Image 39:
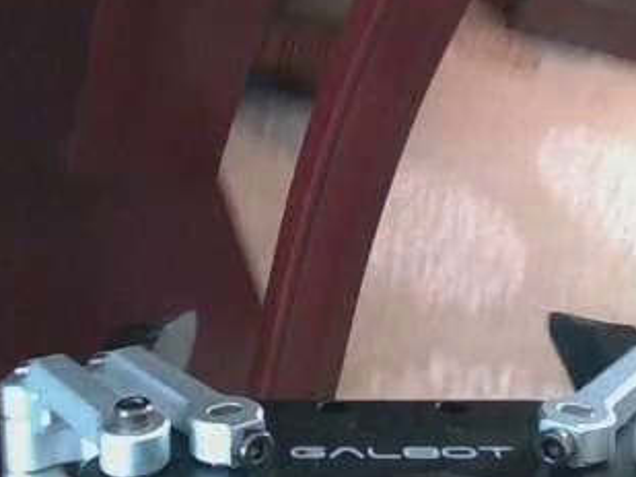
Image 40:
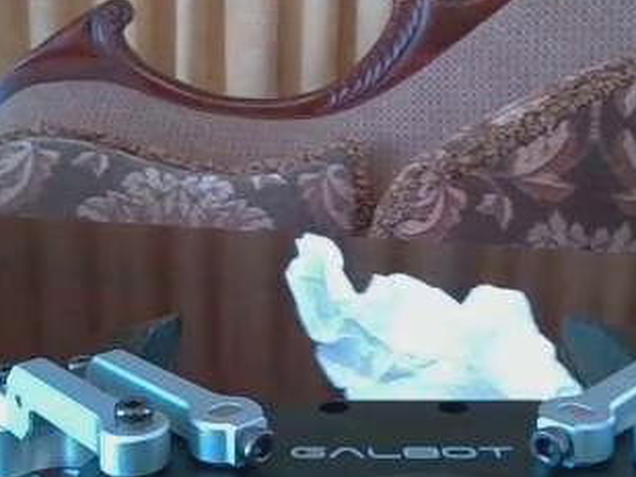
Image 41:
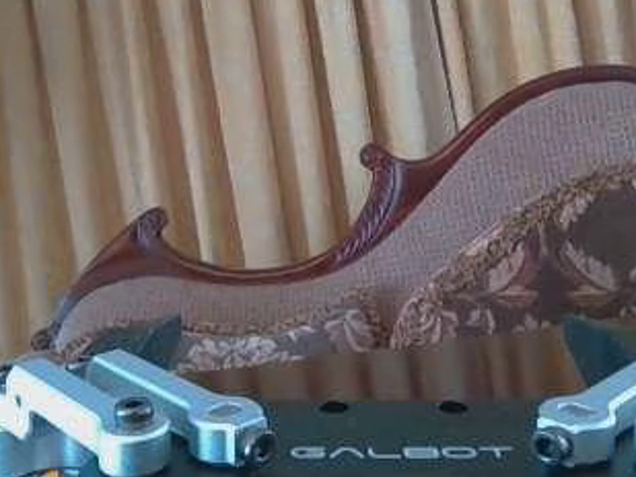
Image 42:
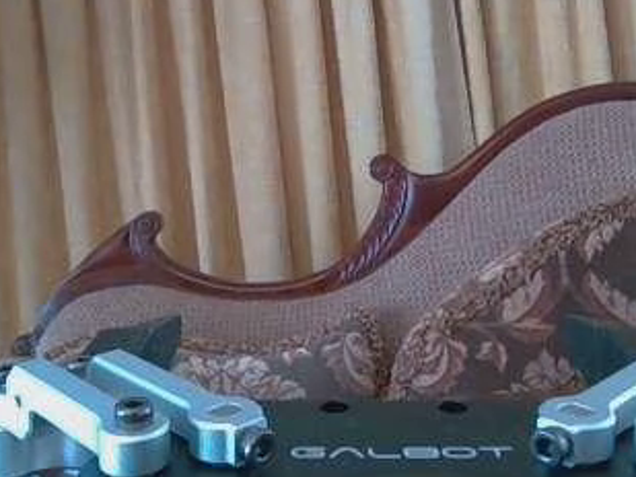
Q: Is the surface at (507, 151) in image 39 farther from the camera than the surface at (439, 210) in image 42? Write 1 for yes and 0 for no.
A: 0
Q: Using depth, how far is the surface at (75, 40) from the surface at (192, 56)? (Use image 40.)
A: 54.9 cm.
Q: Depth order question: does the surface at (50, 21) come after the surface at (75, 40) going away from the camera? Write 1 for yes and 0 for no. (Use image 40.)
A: 1
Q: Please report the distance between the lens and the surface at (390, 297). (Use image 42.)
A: 175.5 cm.
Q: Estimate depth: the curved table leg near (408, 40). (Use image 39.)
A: 50.0 cm.
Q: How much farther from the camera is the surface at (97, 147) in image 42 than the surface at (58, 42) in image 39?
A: 158.3 cm.
